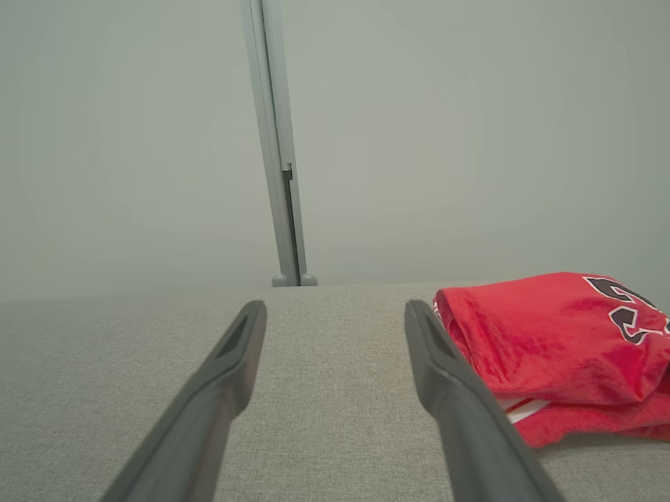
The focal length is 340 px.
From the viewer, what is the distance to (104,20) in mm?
684

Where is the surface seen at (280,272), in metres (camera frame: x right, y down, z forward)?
(-0.141, 0.055, 0.864)

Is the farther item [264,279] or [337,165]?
[264,279]

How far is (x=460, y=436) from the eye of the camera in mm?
66

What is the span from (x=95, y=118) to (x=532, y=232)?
100.1 cm

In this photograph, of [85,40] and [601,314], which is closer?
[601,314]

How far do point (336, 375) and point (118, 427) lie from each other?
0.191 metres

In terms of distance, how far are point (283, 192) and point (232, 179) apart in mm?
116

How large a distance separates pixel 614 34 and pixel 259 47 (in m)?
0.663

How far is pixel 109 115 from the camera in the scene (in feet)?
2.450

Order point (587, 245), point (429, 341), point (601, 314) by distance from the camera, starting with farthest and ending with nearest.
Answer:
point (587, 245)
point (601, 314)
point (429, 341)

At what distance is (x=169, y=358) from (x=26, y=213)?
79.1 cm

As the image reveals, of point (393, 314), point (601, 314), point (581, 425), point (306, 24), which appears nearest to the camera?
point (581, 425)

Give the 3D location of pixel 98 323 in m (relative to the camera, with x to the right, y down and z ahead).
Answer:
(-0.315, 0.095, 0.440)

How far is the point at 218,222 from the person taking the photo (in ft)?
2.693

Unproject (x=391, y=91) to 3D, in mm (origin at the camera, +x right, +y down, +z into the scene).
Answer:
(110, -314, 704)

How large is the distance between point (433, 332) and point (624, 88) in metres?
0.857

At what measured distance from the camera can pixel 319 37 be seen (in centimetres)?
67.9

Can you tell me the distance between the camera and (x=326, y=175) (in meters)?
0.769

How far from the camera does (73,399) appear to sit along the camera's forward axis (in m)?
0.301

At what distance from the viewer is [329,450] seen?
0.245 m

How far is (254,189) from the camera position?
0.790m
